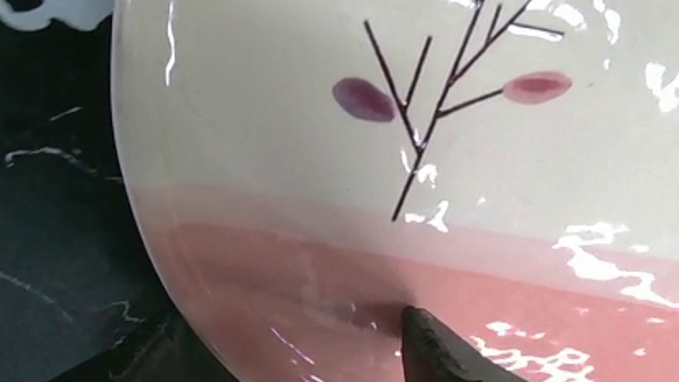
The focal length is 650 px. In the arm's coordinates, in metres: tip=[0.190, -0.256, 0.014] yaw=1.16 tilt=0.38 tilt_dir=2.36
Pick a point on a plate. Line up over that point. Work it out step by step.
Plate: pixel (505, 84)
Going straight down, the gripper lands at: (303, 319)
Offset right in the image ≈ 0.039 m
Offset up in the image ≈ 0.055 m
Image right, in the arm's axes = (cos(yaw), sin(yaw)) = (cos(1.16), sin(1.16)) = (0.399, 0.917)
Image up, in the arm's axes = (-sin(yaw), cos(yaw)) = (-0.917, 0.399)
Move = offset right × image right + offset up × image up = 0.039 × (0.399, 0.917) + 0.055 × (-0.917, 0.399) = (-0.035, 0.058) m
New position = tip + move = (0.190, -0.256) + (-0.035, 0.058) = (0.155, -0.198) m
Length of the move = √((-0.035)² + 0.058²) = 0.068 m
Lined up before the move (within 0.02 m)? 0.068 ≥ 0.02, so no
